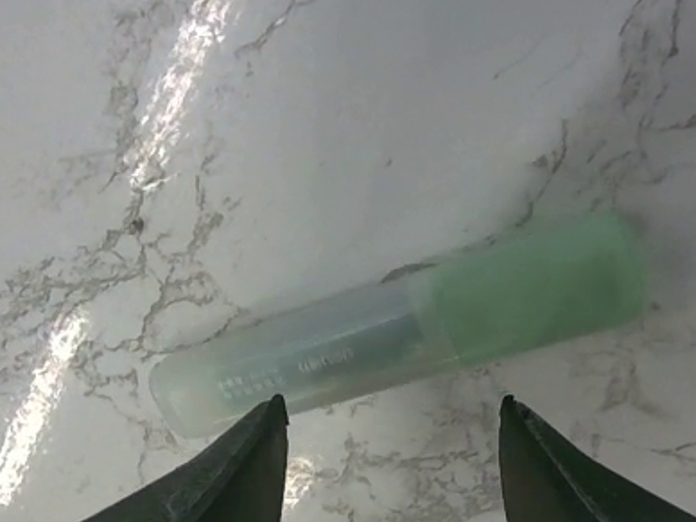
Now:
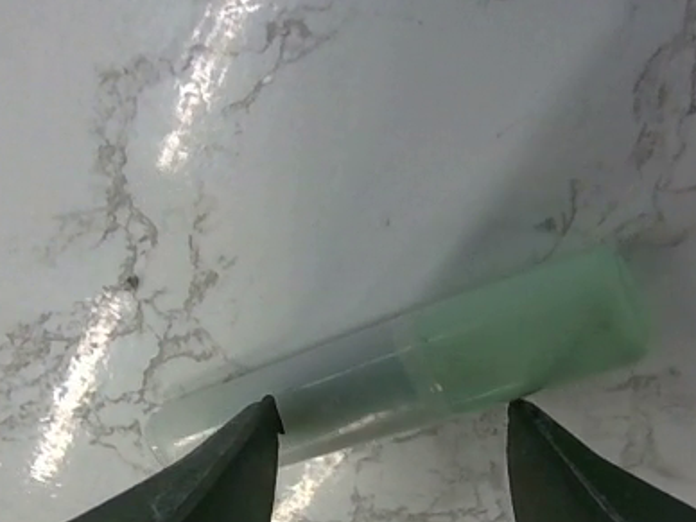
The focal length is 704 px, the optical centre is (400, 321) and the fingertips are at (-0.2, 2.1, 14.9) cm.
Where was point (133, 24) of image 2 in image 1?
out of view
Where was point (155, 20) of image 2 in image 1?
out of view
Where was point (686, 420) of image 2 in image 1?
[666, 355]
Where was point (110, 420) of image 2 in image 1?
[107, 370]
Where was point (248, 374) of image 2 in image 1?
[251, 324]
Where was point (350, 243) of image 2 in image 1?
[354, 183]
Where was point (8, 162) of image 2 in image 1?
[19, 105]
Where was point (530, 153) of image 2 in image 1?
[525, 93]
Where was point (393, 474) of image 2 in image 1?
[387, 418]
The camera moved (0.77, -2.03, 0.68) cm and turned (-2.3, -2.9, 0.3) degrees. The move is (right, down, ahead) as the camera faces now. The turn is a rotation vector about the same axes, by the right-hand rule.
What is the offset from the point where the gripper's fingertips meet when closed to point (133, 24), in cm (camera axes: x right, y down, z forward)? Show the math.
In image 1: out of view, so can't triangulate
Depth: about 13.5 cm
Right of the camera = (x - centre x) * depth / focal length = (133 - 400) * 13.5 / 704 = -5.1 cm
Down from the camera = (y - centre y) * depth / focal length = (24 - 321) * 13.5 / 704 = -5.7 cm
From the fingertips = (right, down, depth) - fingertips = (-5.1, -5.7, 13.5) - (-0.2, 2.1, 14.9) = (-4.9, -7.8, -1.4) cm
Between the fingers? no
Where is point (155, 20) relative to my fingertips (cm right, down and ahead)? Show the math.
In image 1: out of view, so can't triangulate
Depth: about 13.4 cm
Right of the camera = (x - centre x) * depth / focal length = (155 - 400) * 13.4 / 704 = -4.7 cm
Down from the camera = (y - centre y) * depth / focal length = (20 - 321) * 13.4 / 704 = -5.7 cm
From the fingertips = (right, down, depth) - fingertips = (-4.7, -5.7, 13.4) - (-0.2, 2.1, 14.9) = (-4.5, -7.8, -1.5) cm
Between the fingers? no
